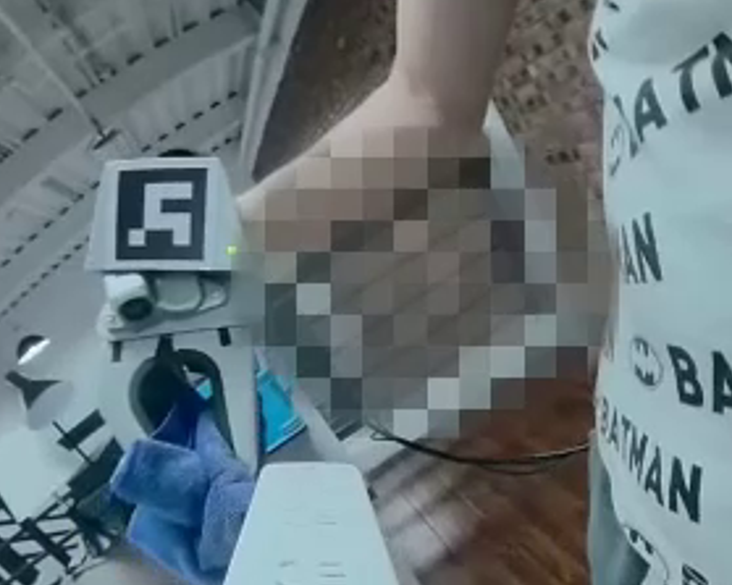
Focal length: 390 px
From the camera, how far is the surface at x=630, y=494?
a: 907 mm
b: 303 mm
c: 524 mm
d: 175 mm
d
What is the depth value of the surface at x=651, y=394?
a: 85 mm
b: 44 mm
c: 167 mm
c
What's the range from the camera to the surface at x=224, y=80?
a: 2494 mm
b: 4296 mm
b
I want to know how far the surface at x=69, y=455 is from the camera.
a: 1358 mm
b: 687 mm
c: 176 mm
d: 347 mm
b
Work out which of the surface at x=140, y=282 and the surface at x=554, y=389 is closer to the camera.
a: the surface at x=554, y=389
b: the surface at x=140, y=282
b
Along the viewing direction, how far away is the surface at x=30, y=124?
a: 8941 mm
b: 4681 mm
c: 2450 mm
c
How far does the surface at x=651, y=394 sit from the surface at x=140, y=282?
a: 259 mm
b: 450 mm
a
